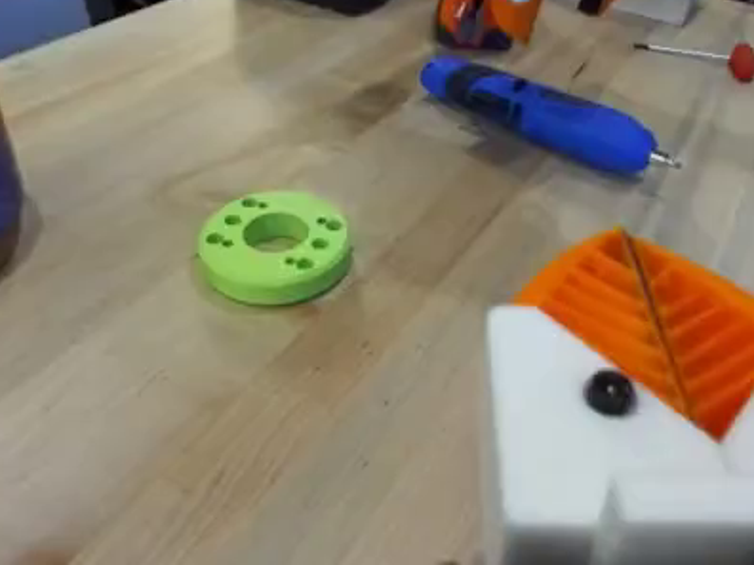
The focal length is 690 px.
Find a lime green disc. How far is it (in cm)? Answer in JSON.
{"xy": [273, 238], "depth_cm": 43.4}
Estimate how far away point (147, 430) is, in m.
0.32
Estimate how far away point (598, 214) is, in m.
0.49
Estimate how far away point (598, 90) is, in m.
0.65
